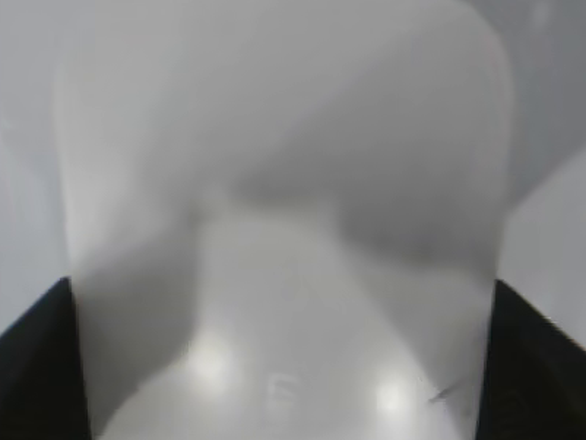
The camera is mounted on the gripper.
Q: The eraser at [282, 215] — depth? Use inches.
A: That's 3.9 in.
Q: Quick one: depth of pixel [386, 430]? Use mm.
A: It's roughly 112 mm from the lens.
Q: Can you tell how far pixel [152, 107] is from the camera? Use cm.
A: About 9.6 cm from the camera.
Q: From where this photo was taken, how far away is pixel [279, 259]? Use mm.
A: Looks like 102 mm.
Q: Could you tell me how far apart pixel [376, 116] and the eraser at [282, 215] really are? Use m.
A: ~0.019 m
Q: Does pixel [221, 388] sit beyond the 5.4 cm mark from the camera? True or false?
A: True
